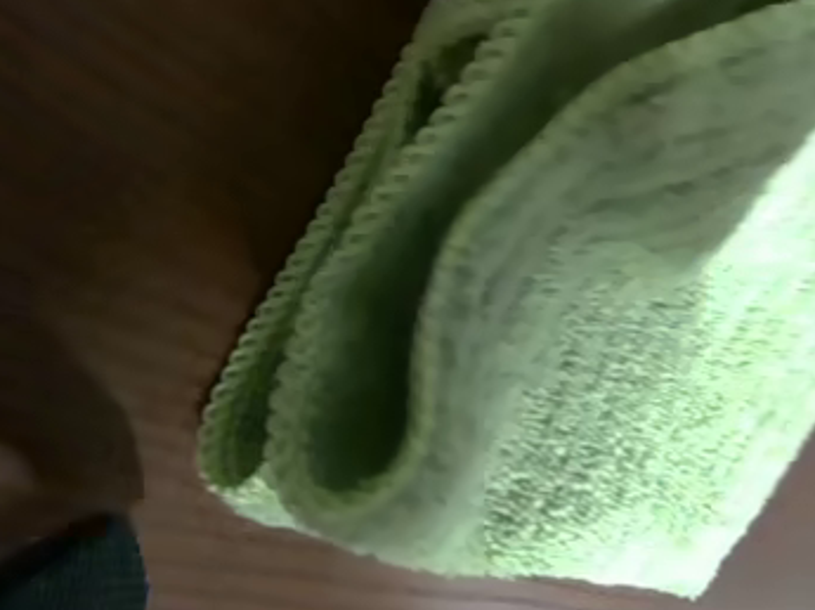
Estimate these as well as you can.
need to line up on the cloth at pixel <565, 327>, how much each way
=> 0.5 inches right, then 0.7 inches up.
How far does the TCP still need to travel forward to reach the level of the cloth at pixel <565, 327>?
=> 1.0 inches.
